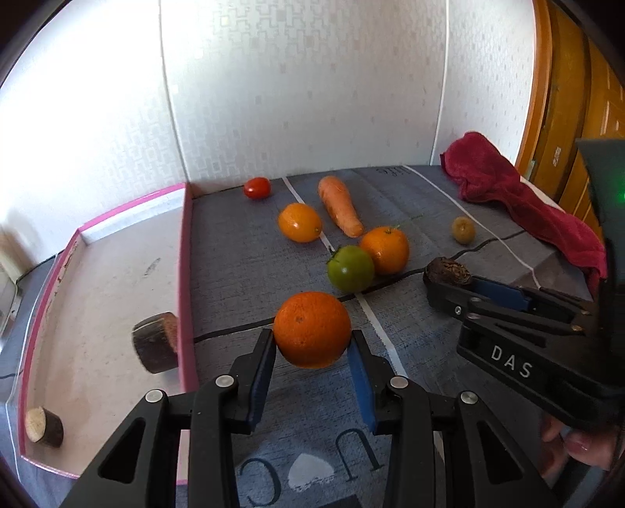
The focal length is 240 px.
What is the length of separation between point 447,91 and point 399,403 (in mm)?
434

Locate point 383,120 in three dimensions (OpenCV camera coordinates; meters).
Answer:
(0.103, -0.217, 0.282)

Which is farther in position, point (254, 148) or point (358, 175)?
point (358, 175)

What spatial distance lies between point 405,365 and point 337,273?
0.074m

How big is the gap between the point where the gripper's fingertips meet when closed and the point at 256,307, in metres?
0.052

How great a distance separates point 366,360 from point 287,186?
0.809 ft

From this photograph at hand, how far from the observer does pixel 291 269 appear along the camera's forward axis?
0.190 m

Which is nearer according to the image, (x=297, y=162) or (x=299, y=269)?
(x=299, y=269)

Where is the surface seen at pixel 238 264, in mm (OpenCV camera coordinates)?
(-61, -7, 194)

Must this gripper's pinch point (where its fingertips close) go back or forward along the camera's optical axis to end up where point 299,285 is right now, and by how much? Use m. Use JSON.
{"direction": "forward", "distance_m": 0.048}

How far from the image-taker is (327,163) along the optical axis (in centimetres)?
31.0

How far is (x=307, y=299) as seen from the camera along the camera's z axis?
0.111 meters

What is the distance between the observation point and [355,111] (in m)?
0.263

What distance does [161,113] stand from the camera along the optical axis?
18.7 centimetres

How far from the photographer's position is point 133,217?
0.243m

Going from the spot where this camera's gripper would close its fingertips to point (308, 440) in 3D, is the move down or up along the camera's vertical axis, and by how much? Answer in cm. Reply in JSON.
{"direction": "down", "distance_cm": 5.3}

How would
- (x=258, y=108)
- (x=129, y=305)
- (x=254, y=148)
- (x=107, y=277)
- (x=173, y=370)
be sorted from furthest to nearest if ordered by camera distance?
(x=254, y=148), (x=258, y=108), (x=107, y=277), (x=129, y=305), (x=173, y=370)

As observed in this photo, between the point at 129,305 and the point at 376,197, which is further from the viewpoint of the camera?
the point at 376,197

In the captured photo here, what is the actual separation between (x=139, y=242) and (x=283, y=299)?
0.623ft

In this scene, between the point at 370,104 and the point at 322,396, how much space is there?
0.336 m

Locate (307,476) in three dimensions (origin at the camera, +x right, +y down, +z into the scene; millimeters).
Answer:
(-2, 104, 90)

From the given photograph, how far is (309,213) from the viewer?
19.8cm

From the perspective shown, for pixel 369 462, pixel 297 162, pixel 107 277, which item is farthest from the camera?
pixel 297 162

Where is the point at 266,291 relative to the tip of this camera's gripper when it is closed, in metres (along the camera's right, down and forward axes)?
(-0.032, -0.021, 0.044)

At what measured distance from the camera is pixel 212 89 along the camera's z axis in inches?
7.57

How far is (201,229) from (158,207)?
3.56 inches

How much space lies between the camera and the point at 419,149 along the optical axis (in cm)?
33.4
